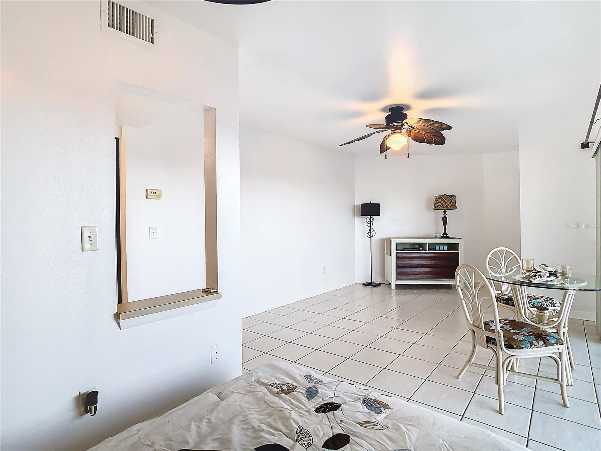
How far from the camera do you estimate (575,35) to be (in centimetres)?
227

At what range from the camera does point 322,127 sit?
15.1 feet

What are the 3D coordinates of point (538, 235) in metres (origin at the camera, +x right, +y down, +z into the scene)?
(2.85, 0.12, 4.23)

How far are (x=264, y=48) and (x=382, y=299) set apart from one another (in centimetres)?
410

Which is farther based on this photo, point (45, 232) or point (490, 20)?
point (490, 20)

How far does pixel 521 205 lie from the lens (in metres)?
4.35

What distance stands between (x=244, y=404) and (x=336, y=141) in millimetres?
4564

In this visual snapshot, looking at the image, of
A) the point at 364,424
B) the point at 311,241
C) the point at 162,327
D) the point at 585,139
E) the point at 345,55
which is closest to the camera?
the point at 364,424

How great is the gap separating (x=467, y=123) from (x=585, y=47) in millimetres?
1971

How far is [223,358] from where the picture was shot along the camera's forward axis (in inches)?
89.4

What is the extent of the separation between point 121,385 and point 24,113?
1312mm

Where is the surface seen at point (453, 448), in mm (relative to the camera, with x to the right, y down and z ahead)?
(486, 709, 1122)

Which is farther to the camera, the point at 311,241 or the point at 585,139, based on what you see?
the point at 311,241

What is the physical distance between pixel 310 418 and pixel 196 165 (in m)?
2.96

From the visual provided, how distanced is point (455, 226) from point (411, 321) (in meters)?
3.11

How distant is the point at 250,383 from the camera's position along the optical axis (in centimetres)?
159

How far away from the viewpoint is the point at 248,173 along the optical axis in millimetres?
4531

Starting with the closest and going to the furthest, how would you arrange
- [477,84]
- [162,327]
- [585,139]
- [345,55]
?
[162,327] < [345,55] < [477,84] < [585,139]

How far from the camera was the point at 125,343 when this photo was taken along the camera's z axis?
178 cm

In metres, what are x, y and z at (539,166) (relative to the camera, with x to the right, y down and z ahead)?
(2.87, -0.71, 4.24)

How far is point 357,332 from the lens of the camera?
150 inches

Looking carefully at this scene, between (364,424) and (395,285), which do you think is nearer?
(364,424)

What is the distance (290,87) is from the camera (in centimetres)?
315
